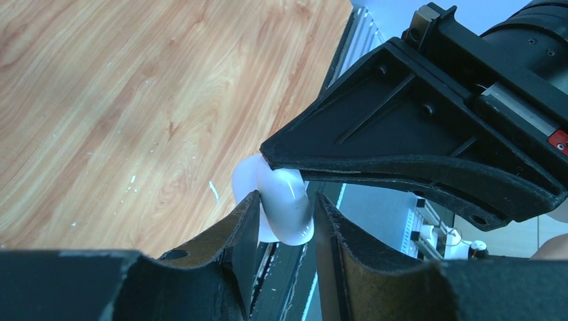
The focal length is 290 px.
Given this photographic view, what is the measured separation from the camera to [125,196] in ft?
1.05

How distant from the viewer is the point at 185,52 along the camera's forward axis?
1.235ft

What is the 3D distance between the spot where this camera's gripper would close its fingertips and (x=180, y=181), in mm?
256

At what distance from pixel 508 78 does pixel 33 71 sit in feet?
1.20

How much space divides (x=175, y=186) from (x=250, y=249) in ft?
0.92

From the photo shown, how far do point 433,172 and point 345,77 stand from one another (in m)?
0.06

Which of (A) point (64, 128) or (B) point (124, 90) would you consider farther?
(B) point (124, 90)

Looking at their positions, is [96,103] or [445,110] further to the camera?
[96,103]

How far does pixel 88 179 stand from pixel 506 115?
1.140 ft

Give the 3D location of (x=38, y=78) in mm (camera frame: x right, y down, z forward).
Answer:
(-237, -80, 271)

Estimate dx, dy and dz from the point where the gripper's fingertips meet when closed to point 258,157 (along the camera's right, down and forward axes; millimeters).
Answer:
(-16, -21, 9)

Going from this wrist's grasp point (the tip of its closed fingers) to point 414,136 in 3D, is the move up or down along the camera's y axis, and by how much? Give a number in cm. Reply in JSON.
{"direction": "up", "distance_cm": 3.0}

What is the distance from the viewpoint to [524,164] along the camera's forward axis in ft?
0.37

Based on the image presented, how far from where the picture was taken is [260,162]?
14.9 centimetres

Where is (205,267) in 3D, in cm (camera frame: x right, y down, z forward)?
(-1.5, 1.9, 5.3)

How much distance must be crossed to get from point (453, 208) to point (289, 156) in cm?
9.1

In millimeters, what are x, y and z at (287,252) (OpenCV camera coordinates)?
(-4, 153, 497)

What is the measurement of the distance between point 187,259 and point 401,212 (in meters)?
0.84

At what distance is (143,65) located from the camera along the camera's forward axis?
0.34m

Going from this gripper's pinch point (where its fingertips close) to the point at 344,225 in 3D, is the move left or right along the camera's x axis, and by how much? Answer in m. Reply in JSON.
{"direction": "right", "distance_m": 0.020}

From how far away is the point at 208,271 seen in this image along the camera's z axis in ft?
0.18

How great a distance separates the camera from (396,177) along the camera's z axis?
5.64 inches

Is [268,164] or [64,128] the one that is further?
[64,128]

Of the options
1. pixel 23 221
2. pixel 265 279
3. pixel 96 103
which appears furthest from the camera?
pixel 265 279

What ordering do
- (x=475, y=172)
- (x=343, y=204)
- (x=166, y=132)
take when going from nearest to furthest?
(x=475, y=172), (x=166, y=132), (x=343, y=204)

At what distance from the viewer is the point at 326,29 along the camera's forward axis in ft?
1.97

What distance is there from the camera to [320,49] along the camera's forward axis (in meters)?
0.59
